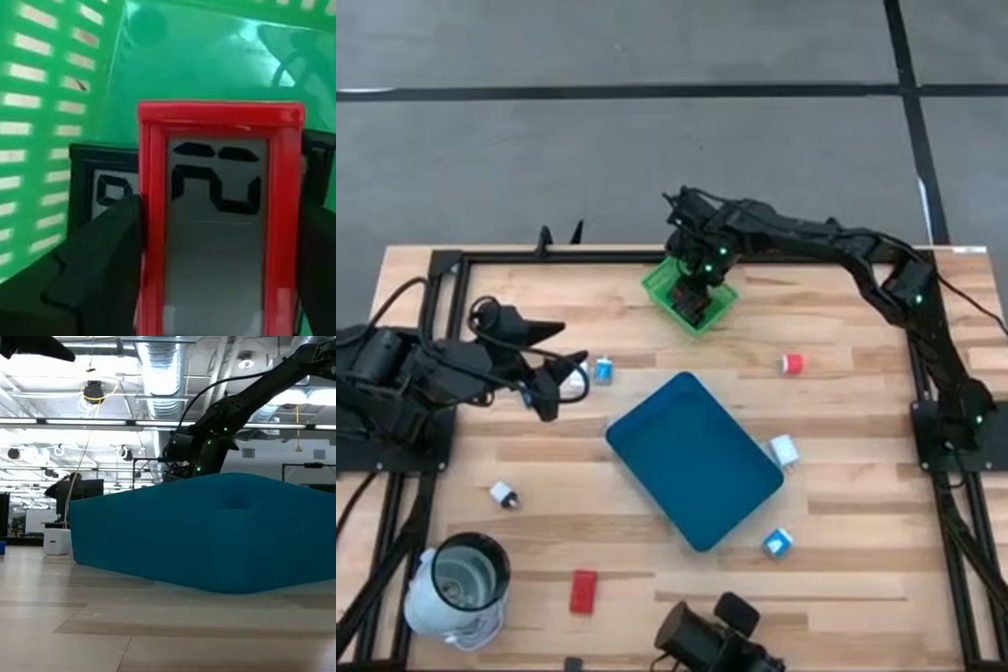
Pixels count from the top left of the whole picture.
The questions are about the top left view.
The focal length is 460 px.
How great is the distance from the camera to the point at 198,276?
0.345 ft

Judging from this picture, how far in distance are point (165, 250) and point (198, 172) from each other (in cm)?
1.9

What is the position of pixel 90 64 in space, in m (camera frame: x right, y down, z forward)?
(-0.023, -0.031, 0.136)

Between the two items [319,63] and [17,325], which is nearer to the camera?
[17,325]

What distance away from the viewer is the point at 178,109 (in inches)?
3.89

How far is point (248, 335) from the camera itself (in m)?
0.10

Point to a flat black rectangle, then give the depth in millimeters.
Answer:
(98, 186), 136 millimeters

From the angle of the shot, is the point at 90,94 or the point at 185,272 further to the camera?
the point at 90,94

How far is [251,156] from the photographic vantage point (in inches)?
3.98

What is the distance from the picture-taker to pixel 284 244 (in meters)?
0.10

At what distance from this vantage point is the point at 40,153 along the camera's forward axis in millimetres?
127

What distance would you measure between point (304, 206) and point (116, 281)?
0.04m

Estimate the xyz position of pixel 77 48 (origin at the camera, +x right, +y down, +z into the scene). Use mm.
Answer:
(-26, -34, 129)

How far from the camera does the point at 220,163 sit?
0.10 m

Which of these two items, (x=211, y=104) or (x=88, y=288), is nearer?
(x=88, y=288)

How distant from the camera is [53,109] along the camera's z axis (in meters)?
0.13

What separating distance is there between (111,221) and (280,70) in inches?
3.07
